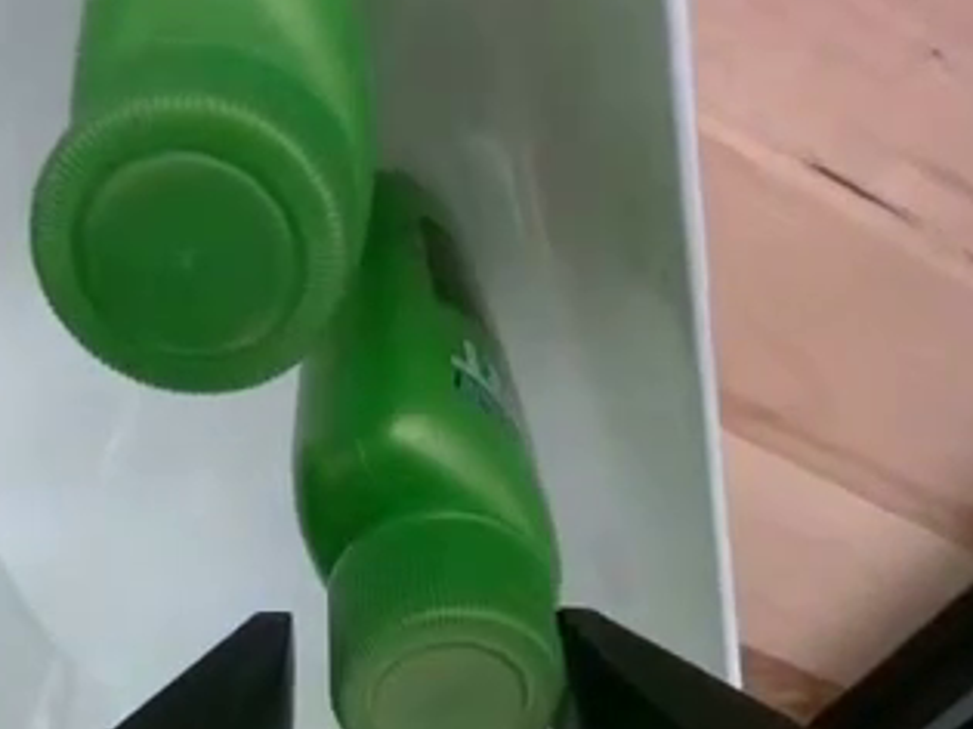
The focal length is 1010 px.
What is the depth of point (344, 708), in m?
0.09
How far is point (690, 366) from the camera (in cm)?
9.6
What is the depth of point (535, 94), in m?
0.15
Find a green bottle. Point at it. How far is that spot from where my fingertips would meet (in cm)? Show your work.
Where the fingertips would meet: at (443, 666), depth: about 10.9 cm
Green bottle: at (415, 501), depth: about 9.7 cm
Forward = object depth - fingertip depth = 9.7 - 10.9 = -1.2 cm
Right of the fingertips: about -0.4 cm
Down from the fingertips: about -1.8 cm
Distance = sqrt(forward^2 + right^2 + down^2) = sqrt((-1.2)^2 + (-0.4)^2 + (-1.8)^2) = 2.2 cm
